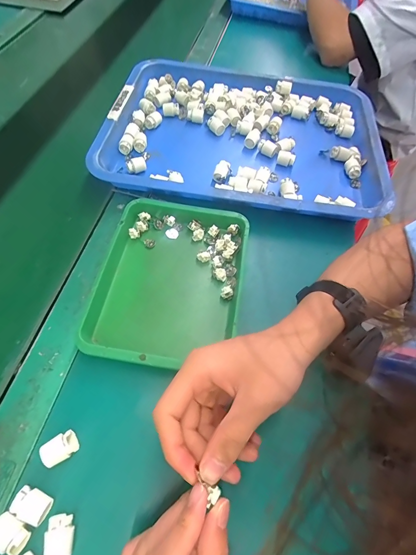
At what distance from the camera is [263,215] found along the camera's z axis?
42.0cm

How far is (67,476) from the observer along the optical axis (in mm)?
271

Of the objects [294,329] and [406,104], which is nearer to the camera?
[294,329]

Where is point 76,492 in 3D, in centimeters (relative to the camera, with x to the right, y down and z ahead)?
(-11.5, 18.7, 26.8)

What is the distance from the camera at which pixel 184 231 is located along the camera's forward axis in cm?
41.5

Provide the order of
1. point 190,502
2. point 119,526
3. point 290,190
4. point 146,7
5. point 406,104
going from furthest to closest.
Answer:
point 146,7, point 406,104, point 290,190, point 119,526, point 190,502

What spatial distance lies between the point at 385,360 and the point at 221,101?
19.82 inches

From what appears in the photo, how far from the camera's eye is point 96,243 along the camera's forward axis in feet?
1.329

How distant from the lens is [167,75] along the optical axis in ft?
1.804

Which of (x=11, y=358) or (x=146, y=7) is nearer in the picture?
(x=11, y=358)

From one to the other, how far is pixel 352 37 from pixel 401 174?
0.577 meters

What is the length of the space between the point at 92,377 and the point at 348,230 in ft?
1.248

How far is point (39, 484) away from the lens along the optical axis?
10.36 inches

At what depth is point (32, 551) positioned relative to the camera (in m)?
0.239

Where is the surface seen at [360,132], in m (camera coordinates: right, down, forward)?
(0.254, -0.241, 0.513)

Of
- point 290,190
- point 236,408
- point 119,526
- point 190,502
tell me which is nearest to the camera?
point 190,502

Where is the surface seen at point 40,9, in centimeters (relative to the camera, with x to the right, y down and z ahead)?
(-38.5, -61.4, 70.6)

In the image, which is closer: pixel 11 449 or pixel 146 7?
pixel 11 449

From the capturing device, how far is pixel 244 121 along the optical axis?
0.506 meters

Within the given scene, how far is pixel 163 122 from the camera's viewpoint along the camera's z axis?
0.528 metres

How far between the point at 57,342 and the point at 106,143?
0.290 metres

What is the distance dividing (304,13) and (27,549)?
101.4 centimetres

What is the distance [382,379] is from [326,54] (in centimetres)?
69.6
